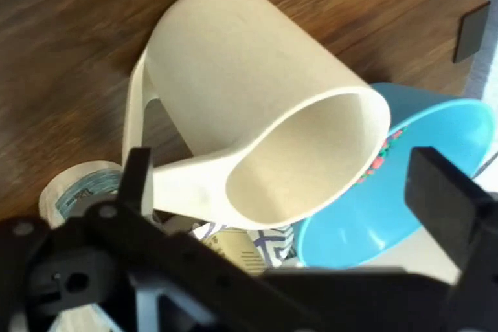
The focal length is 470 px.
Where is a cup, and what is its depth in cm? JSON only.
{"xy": [281, 119], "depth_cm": 18.8}
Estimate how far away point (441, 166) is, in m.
0.14
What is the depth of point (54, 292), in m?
0.11
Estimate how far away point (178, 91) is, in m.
0.23
